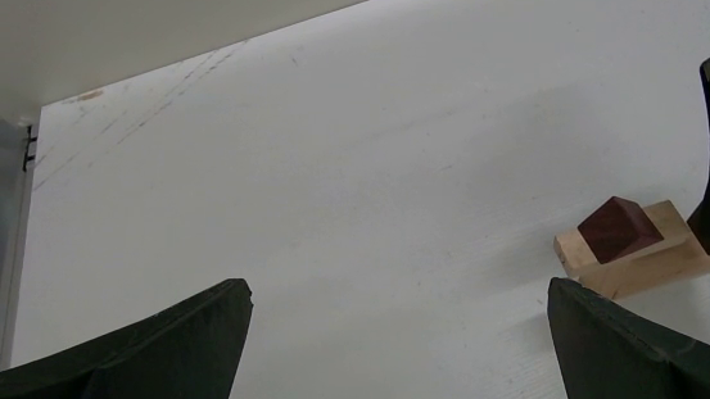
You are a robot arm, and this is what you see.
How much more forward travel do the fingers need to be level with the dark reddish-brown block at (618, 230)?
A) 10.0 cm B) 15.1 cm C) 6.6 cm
A) 10.0 cm
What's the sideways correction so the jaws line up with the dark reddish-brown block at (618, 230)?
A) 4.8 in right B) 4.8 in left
A) 4.8 in right
